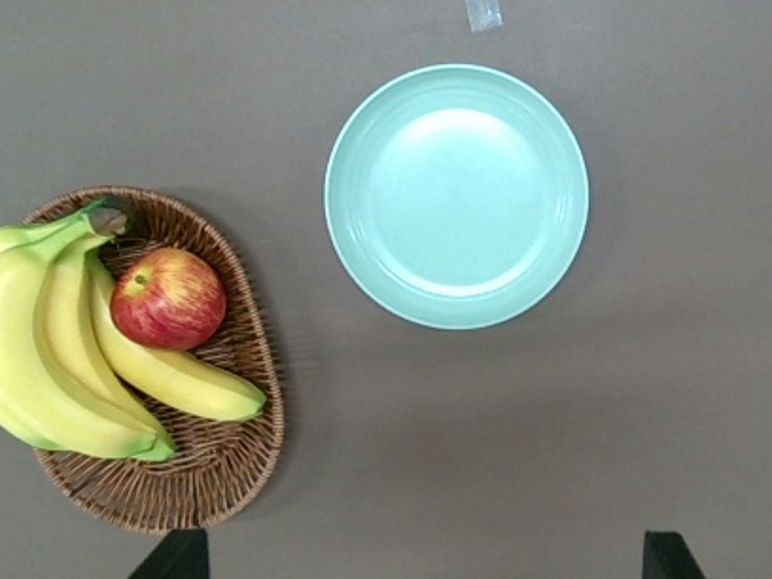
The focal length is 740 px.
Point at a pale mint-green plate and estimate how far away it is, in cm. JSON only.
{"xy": [458, 197], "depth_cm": 56.7}
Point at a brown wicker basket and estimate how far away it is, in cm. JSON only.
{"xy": [226, 470], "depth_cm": 60.1}
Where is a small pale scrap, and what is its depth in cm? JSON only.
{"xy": [483, 10], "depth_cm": 55.1}
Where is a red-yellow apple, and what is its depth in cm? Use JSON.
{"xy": [169, 299], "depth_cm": 51.9}
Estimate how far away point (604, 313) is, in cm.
58.3
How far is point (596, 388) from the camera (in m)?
0.592
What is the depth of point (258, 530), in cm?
61.8
